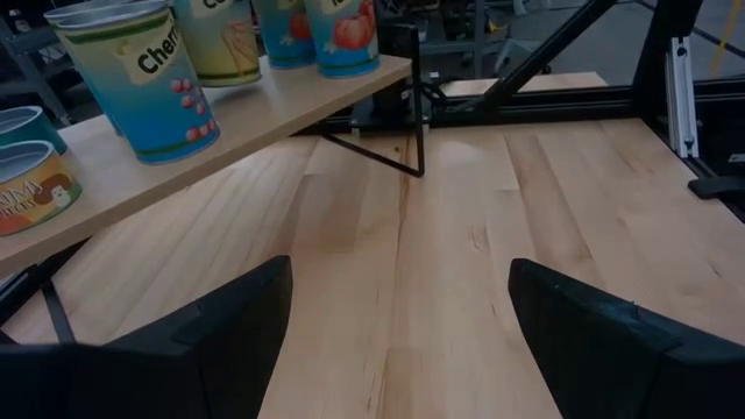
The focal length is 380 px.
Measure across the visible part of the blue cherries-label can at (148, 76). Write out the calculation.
Real size ~ 6.4 cm
Edge pixels: (104, 99), (187, 57)
Apparent size = sqrt((187 - 104)**2 + (99 - 57)**2) = 93 px
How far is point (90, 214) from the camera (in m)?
0.243
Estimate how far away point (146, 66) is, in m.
0.249
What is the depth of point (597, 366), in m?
0.073
